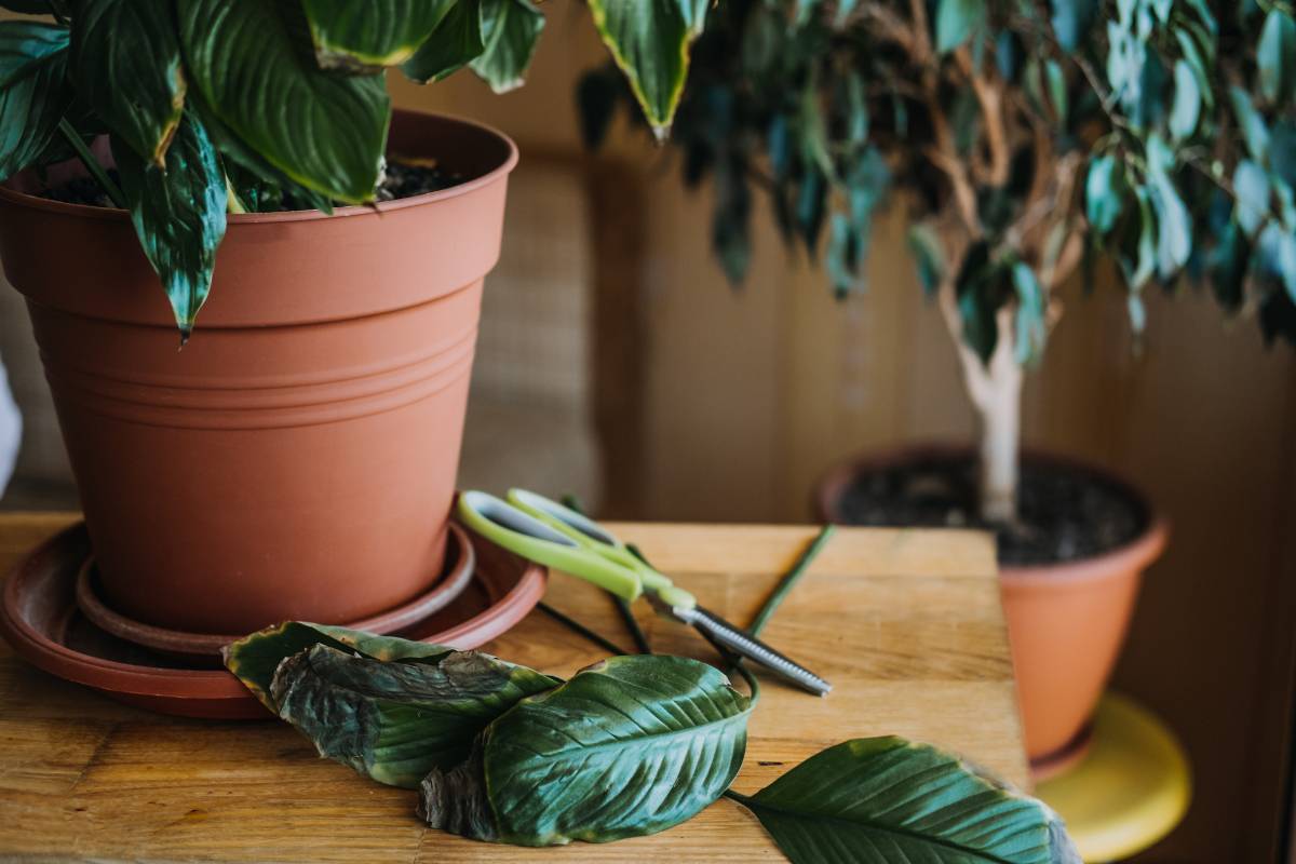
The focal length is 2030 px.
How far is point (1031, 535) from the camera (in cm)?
144.6
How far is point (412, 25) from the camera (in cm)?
68.2
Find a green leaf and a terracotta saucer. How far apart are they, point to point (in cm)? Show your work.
Green leaf: at (598, 755), depth ~ 72.7 cm
Terracotta saucer: at (212, 643), depth ~ 80.3 cm
Difference in the image plane ~ 15.9 cm
Depth difference = 80.3 - 72.7 = 7.6 cm
Distance = sqrt(difference in the image plane**2 + depth difference**2) = sqrt(15.9**2 + 7.6**2) = 17.6 cm
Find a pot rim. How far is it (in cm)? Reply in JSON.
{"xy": [1025, 574], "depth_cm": 134.2}
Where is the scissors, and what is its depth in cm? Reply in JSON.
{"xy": [611, 569], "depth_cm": 84.8}
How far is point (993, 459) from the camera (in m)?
1.443
